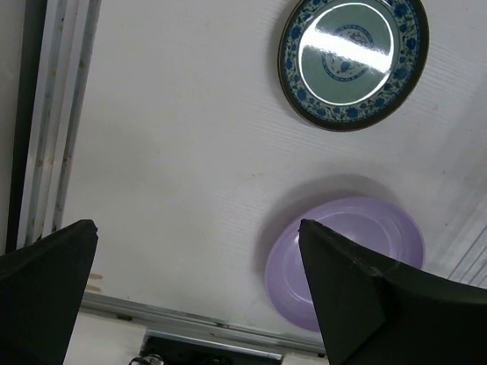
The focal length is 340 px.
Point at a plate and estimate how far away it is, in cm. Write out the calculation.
Location: (353, 50)
Endpoints: (279, 52), (426, 52)
Size in pixels = 426 - 279 = 147 px
Physical size ~ 14.7 cm
Depth = focal length * physical size / size in pixels = 340 * 14.7 / 147 = 34.0 cm
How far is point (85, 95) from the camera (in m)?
0.352
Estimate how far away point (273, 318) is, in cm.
47.2
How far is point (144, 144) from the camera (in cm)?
37.3
